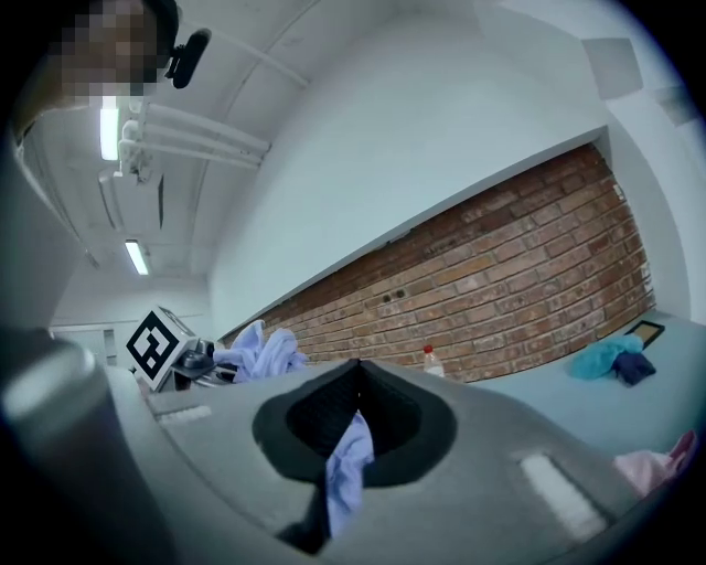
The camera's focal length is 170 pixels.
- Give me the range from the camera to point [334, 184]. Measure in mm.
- Around 732 millimeters.
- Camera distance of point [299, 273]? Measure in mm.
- It's about 911 millimeters away.
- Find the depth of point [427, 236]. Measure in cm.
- Point [427, 236] sits about 63.3 centimeters away.
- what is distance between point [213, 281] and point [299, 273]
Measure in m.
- I get 3.074 meters.
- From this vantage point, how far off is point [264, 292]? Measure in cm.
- 121.5 centimeters or so.
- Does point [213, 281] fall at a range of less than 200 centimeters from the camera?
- No
